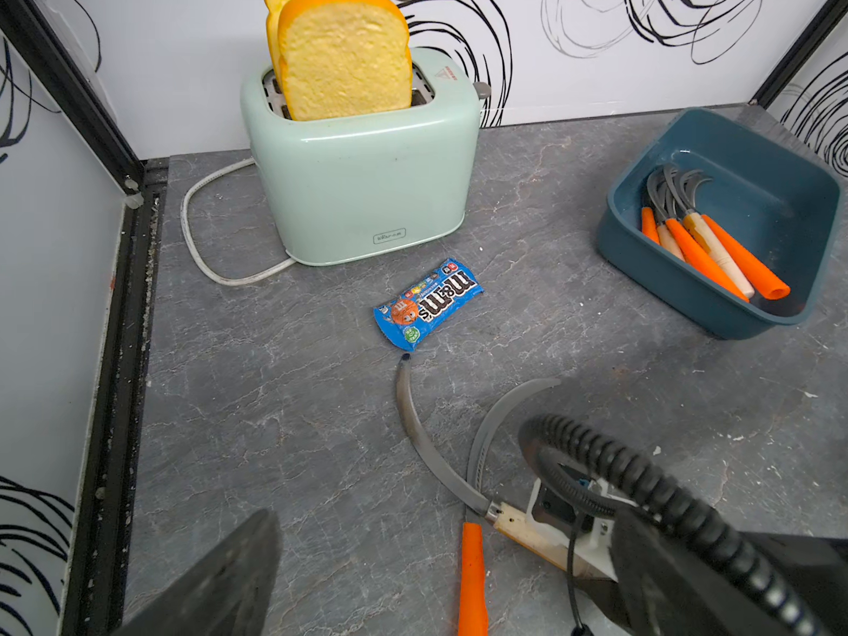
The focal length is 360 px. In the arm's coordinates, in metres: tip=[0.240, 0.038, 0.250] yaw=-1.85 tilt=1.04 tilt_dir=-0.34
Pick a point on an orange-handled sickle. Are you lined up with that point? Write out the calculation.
Orange-handled sickle: at (469, 567)
Where the gripper would land, going straight down: (415, 549)
Error right in the picture: about 0.043 m
Error up in the picture: about -0.012 m
Picture right, in the arm's axes = (cos(yaw), sin(yaw)) = (cos(-1.85), sin(-1.85)) = (-0.276, -0.961)
Picture up, in the arm's axes = (-sin(yaw), cos(yaw)) = (0.961, -0.276)
Move = error right * picture right + error up * picture up = 0.043 * (-0.276, -0.961) + (-0.012) * (0.961, -0.276) = (-0.023, -0.038) m
Goal = tip + move = (0.240, 0.038) + (-0.023, -0.038) = (0.217, 0.000) m
Distance to move = sqrt((-0.023)^2 + (-0.038)^2) = 0.044 m
Lined up (within 0.02 m)? 0.044 >= 0.02, so no
